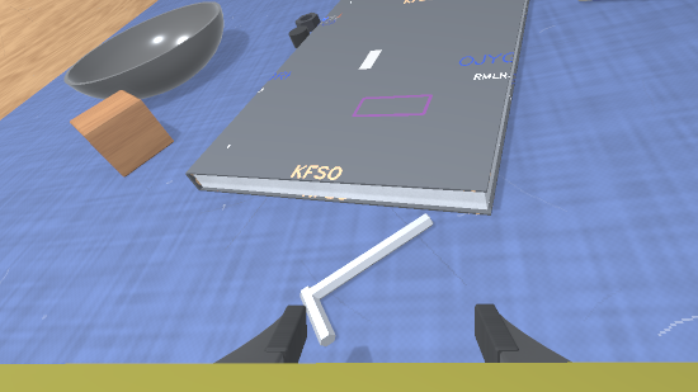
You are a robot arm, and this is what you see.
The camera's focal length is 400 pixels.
Lining the jaws up with the cap requires a translation of 7.5 cm left and 11.9 cm up.
Lining the jaws up with the nut requires a translation of 7.1 cm left and 13.7 cm up.
Lining the jaws up with the book requires a translation of 0.1 cm left and 6.4 cm up.
Lining the jaws up with the block requires a translation of 16.8 cm left and 4.4 cm up.
